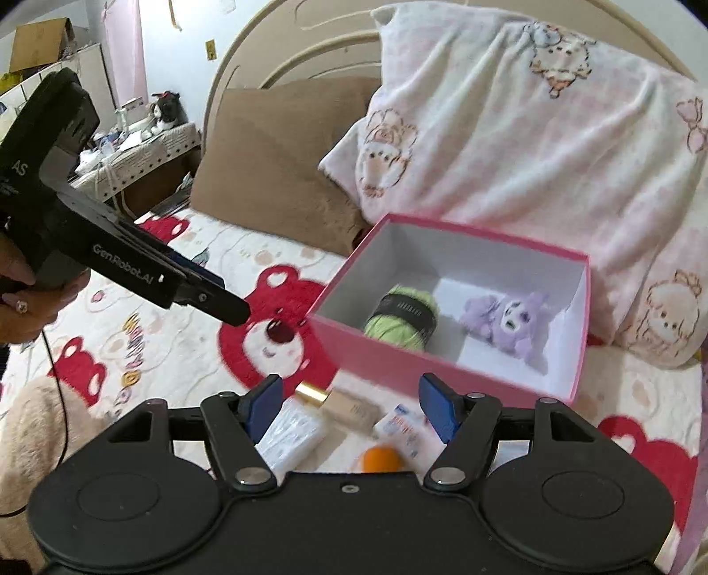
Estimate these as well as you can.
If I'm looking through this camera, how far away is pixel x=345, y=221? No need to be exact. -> approximately 21 inches
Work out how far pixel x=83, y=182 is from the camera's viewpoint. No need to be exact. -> approximately 38 inches
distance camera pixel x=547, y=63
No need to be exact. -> approximately 10 inches
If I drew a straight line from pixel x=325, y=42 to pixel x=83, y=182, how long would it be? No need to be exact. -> approximately 45 inches
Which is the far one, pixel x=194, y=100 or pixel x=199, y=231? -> pixel x=194, y=100
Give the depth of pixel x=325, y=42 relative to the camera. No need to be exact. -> approximately 21 inches
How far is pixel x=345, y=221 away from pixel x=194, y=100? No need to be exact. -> approximately 47 inches
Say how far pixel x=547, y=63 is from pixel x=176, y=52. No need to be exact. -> approximately 60 inches
